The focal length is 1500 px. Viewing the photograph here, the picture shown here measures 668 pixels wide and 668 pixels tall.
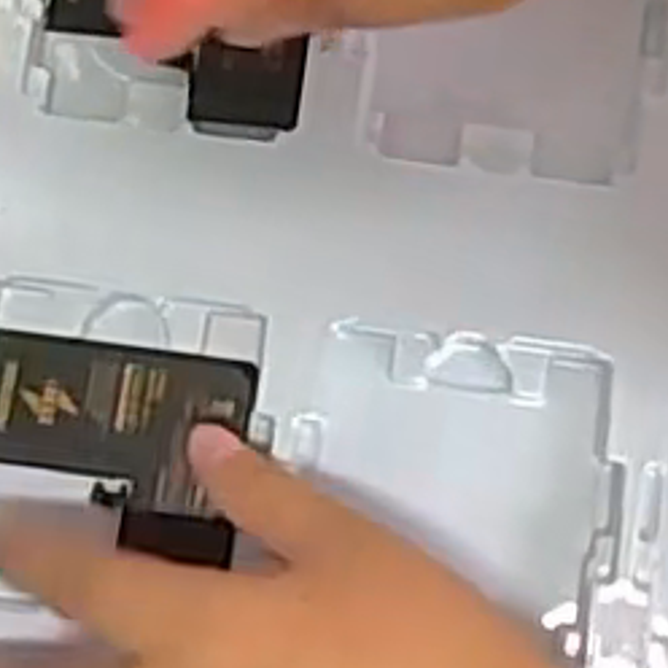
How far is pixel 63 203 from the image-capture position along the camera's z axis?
44.0cm

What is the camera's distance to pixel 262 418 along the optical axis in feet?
1.437

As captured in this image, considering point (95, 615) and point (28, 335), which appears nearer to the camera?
point (95, 615)

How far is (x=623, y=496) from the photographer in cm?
43.6

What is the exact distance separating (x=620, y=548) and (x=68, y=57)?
8.45 inches

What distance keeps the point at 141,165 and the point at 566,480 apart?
0.502 ft

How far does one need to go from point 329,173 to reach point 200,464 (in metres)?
0.090

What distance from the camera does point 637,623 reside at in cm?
42.9

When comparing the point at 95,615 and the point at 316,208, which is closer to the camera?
the point at 95,615

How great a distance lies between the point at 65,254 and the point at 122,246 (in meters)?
0.017

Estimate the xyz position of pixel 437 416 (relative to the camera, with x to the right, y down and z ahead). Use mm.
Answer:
(30, 24, 441)

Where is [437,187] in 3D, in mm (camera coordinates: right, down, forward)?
(30, -43, 437)

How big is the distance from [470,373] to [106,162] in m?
0.122

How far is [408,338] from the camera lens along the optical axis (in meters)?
0.438

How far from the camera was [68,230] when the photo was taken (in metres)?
0.439

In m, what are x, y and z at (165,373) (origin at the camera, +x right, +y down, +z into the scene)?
(-0.048, 0.011, 0.441)

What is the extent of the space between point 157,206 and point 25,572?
0.355 ft

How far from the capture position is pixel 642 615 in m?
0.430

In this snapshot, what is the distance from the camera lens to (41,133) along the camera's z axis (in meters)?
0.442

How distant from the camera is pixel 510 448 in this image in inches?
17.29

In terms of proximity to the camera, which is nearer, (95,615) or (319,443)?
(95,615)
